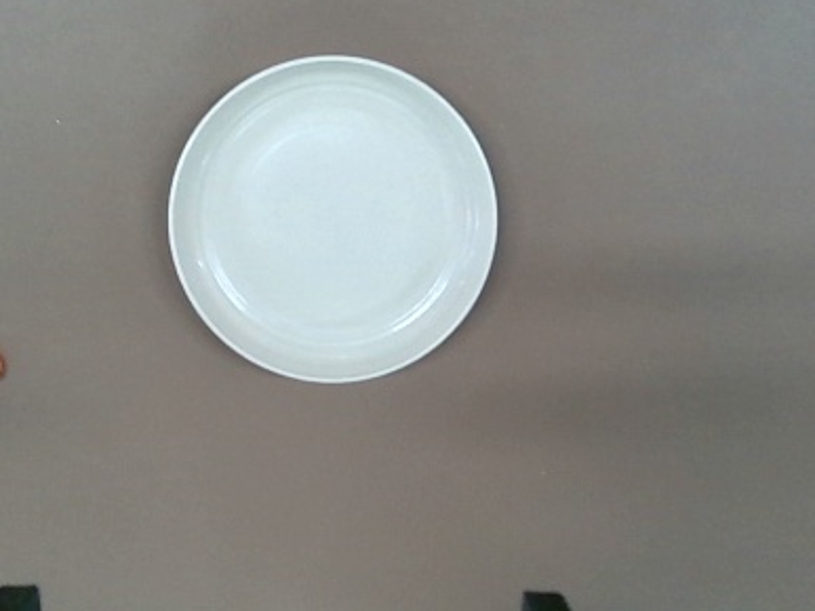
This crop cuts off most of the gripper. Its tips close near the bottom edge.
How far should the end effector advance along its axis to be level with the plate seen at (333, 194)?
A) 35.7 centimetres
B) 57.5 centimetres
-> A)
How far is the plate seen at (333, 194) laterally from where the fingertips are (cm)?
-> 0.9 centimetres to the right.
